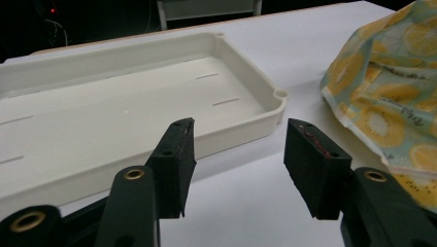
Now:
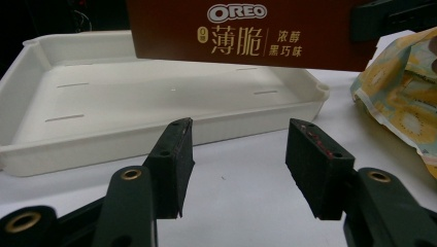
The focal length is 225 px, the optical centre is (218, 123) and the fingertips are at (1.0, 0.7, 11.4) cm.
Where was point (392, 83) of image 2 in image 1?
[355, 80]
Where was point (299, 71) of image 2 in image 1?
[258, 75]
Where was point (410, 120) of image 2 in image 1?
[376, 121]
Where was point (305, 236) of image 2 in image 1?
out of view
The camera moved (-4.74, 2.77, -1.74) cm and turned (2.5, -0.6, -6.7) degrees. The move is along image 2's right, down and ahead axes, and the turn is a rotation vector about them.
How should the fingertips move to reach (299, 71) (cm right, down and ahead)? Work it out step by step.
In image 1: (258, 75)
Lens distortion: small
With the camera's turn undone = (258, 75) rotated by (-2.5, 0.6, 6.7) degrees = (265, 90)
Parallax in x = 265 - 299 = -34 px
Pixels from centre = 265 - 218 = 47 px
Depth = (focal length * move right - pixels from centre * move ahead) / parallax = (225 * (-4.74) - 47 * (-1.74)) / (-34) = (-1066.5 - (-81.78)) / (-34) = -984.72 / (-34) = 29.0 cm
Right of the camera = (x - centre x) * depth / focal length = (299 - 218) * 29.0 / 225 = 10.4 cm
Down from the camera = (y - centre y) * depth / focal length = (71 - 123) * 29.0 / 225 = -6.7 cm
From the fingertips = (right, down, depth) - fingertips = (10.4, -6.7, 29.0) - (1.0, 0.7, 11.4) = (9.4, -7.4, 17.6) cm
Between the fingers? no
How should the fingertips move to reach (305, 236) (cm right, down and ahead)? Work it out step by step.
In image 1: out of view, so can't triangulate
Depth by eye ≈ 16.4 cm
Right of the camera = (x - centre x) * depth / focal length = (305 - 218) * 16.4 / 225 = 6.3 cm
Down from the camera = (y - centre y) * depth / focal length = (236 - 123) * 16.4 / 225 = 8.2 cm
From the fingertips = (right, down, depth) - fingertips = (6.3, 8.2, 16.4) - (1.0, 0.7, 11.4) = (5.3, 7.5, 5.0) cm
Between the fingers? no
